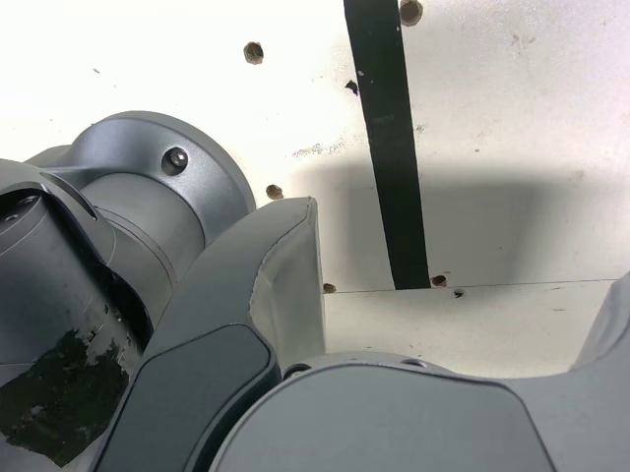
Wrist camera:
Find the distance between the spot at pixel (178, 177) and the camera.
1: 31 cm
2: 18 cm
2: 18 cm
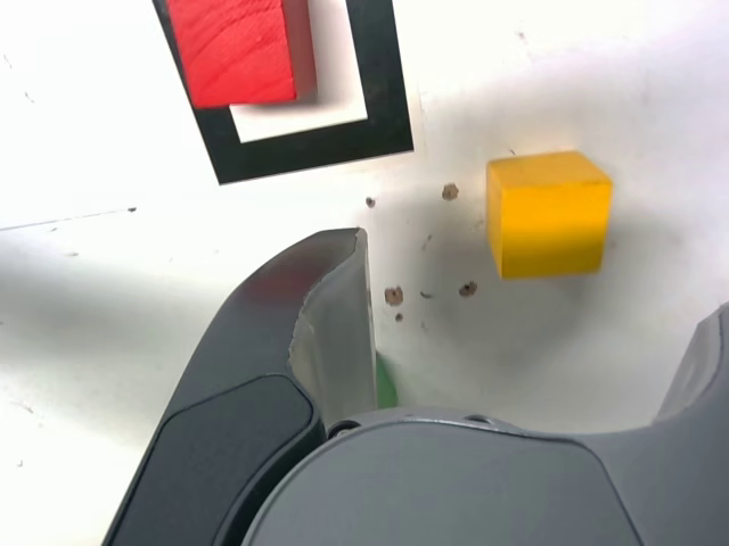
Find the distance between the spot at pixel (83, 465) and the camera.
1: 36 cm
2: 57 cm
3: 22 cm
1: 36 cm
